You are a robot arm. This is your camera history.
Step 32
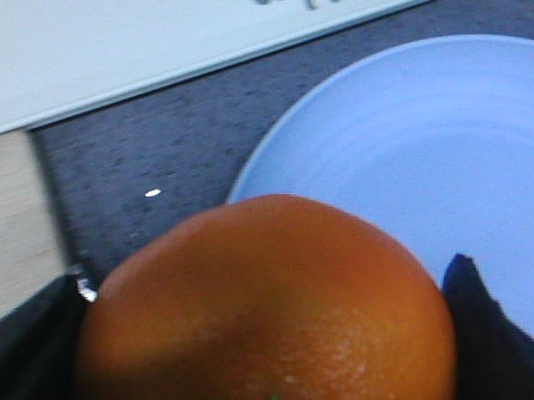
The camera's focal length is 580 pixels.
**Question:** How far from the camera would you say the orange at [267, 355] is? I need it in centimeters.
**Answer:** 8.4

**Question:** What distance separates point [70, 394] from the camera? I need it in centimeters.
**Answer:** 10.1

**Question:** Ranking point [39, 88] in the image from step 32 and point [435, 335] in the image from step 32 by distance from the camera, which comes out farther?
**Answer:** point [39, 88] in the image from step 32

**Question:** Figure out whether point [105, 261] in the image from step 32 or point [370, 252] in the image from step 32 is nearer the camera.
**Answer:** point [370, 252] in the image from step 32

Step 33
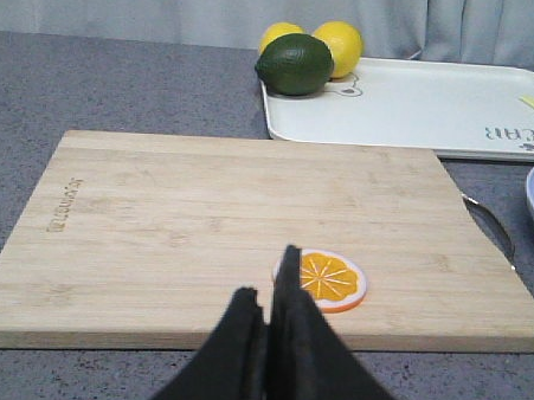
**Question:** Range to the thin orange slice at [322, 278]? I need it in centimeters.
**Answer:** 35.6

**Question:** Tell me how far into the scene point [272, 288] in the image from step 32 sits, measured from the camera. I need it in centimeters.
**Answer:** 9.0

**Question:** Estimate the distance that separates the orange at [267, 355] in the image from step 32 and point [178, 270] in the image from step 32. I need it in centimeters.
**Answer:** 2.1

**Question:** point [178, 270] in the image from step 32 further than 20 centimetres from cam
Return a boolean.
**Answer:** False

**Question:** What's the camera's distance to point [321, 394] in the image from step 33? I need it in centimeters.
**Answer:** 7.9

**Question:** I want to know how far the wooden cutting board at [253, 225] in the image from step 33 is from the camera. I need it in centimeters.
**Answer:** 40.5

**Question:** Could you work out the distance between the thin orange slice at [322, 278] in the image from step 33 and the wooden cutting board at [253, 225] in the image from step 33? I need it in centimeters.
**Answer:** 7.2

